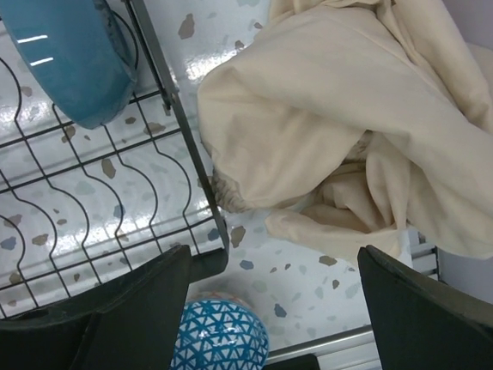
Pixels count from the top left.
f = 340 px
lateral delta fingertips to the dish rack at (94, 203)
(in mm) 185 millimeters to the left.
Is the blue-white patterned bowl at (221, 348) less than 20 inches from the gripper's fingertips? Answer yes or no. Yes.
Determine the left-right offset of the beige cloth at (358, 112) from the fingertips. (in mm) 53 millimeters to the right.
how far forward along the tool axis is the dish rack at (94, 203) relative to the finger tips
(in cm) Around 14.2 centimeters.
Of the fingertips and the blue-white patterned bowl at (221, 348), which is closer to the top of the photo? The fingertips.
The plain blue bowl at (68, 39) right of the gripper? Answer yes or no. No.
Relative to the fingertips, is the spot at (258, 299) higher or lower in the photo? Lower.
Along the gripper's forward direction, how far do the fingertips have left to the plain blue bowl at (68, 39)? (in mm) Around 125 millimeters.
